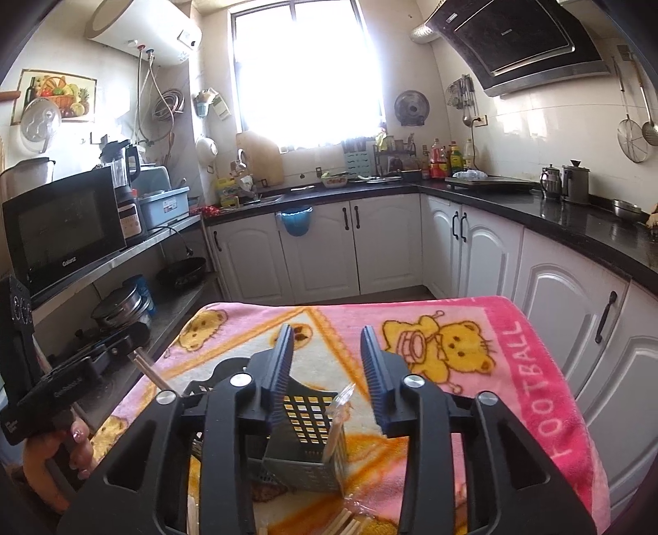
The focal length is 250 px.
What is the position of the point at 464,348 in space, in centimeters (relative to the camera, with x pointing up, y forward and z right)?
(-13.7, 38.3, 24.4)

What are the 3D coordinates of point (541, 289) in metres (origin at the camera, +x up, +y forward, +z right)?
(-0.053, 0.512, 0.599)

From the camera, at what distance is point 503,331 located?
1.289 feet

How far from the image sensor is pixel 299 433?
9.90 inches

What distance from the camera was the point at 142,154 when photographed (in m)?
1.139

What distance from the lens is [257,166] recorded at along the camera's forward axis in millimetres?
1725

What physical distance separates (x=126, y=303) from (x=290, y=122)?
1689 millimetres

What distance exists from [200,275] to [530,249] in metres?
1.461

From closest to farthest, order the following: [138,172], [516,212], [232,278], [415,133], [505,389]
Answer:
[505,389] < [516,212] < [138,172] < [232,278] < [415,133]

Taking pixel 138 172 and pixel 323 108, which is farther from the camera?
pixel 323 108

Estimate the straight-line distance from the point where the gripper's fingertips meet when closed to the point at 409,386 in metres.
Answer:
0.060

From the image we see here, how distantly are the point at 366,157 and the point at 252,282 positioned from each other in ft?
3.981

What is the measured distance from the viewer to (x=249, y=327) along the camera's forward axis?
22.07 inches

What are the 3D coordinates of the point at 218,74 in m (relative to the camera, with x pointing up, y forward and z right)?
(1.586, 1.442, -0.876)

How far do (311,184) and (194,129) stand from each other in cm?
97.4

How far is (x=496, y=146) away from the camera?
117.3cm

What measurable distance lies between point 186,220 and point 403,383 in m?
1.306

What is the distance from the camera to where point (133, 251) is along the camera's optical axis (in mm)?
717

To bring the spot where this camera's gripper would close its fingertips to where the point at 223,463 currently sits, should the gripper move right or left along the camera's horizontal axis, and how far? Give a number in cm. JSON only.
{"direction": "left", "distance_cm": 2.7}

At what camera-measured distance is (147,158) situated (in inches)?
48.13

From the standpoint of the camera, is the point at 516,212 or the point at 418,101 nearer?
the point at 516,212

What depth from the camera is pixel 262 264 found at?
145.7 centimetres

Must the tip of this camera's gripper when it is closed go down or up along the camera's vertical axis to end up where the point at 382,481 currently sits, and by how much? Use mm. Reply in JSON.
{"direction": "down", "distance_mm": 203}

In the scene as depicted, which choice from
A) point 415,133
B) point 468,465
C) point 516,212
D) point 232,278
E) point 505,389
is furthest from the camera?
point 415,133

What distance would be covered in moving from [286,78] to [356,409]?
2180 mm

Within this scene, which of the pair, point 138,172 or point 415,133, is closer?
point 138,172

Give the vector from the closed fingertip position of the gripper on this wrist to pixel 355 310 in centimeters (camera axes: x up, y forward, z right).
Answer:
(-5.3, 43.4, 6.5)
